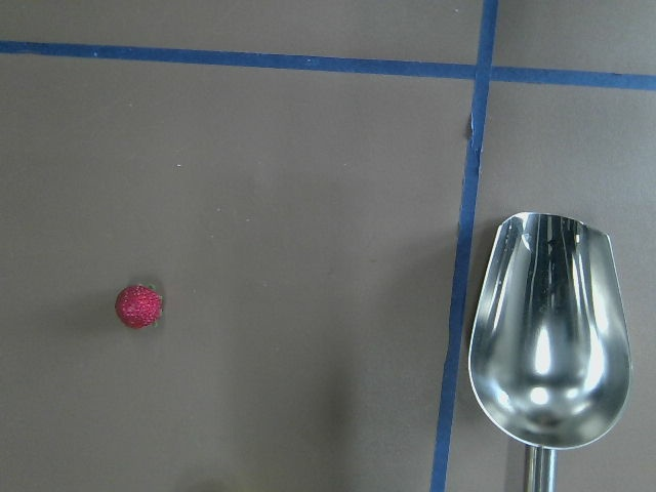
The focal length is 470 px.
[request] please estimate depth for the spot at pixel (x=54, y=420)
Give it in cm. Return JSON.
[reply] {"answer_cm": 37.3}
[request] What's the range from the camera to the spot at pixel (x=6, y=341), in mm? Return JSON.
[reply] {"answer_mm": 375}
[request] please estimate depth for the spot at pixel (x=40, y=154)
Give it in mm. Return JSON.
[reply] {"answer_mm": 367}
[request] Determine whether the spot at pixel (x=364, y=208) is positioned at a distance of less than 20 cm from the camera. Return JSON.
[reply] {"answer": false}
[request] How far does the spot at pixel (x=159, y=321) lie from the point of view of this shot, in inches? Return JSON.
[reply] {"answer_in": 14.2}
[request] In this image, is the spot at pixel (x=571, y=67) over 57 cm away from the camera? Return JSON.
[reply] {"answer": false}
